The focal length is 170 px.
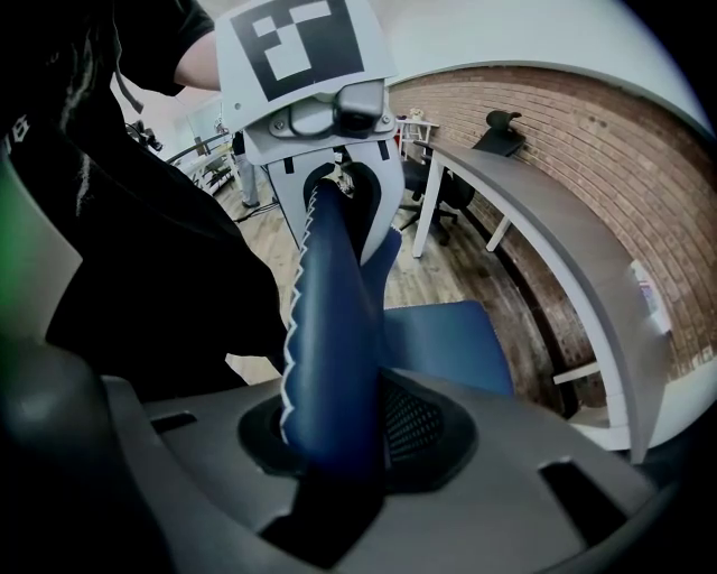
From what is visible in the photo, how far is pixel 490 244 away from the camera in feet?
3.744

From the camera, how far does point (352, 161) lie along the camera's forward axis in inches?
4.23

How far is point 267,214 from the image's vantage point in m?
1.621

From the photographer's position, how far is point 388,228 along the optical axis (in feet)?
0.483

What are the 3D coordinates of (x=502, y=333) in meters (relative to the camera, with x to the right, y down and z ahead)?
(0.851, 0.280, 0.808)

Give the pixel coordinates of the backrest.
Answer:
(331, 335)

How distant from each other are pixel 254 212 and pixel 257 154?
6.949 feet

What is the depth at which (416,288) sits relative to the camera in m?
1.015

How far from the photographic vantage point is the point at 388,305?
0.968m

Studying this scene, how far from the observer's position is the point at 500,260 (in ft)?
3.641

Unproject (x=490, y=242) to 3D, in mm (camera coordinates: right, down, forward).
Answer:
(1045, -351, 1131)

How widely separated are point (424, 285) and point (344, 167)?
100.0cm

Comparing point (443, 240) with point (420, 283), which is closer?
point (420, 283)

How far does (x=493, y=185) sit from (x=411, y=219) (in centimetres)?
94.5

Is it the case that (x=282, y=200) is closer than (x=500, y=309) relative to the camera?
Yes

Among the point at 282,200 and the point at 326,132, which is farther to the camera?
the point at 282,200

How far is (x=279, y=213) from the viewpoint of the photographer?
1611 millimetres

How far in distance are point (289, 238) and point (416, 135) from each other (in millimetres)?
1941
